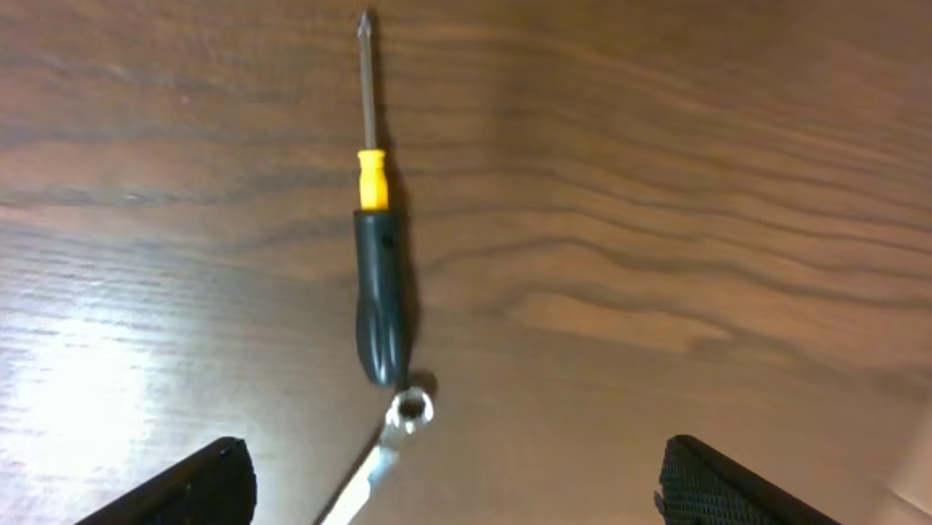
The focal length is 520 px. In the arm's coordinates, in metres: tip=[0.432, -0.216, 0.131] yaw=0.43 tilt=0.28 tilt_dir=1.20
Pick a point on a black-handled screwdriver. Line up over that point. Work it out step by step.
Black-handled screwdriver: at (382, 347)
Where the gripper would land: (386, 303)
Error right in the image ≈ -0.002 m
Error up in the image ≈ -0.019 m
Image right, in the arm's axes = (cos(yaw), sin(yaw)) = (cos(0.43), sin(0.43)) = (0.909, 0.417)
Image up, in the arm's axes = (-sin(yaw), cos(yaw)) = (-0.417, 0.909)
Move = error right × image right + error up × image up = -0.002 × (0.909, 0.417) + (-0.019) × (-0.417, 0.909) = (0.006, -0.018) m
Target = tip + move = (0.432, -0.216) + (0.006, -0.018) = (0.438, -0.234) m
Length of the move = √(0.006² + (-0.018)²) = 0.019 m
Already lined up (within 0.02 m)? 0.019 < 0.02, so yes
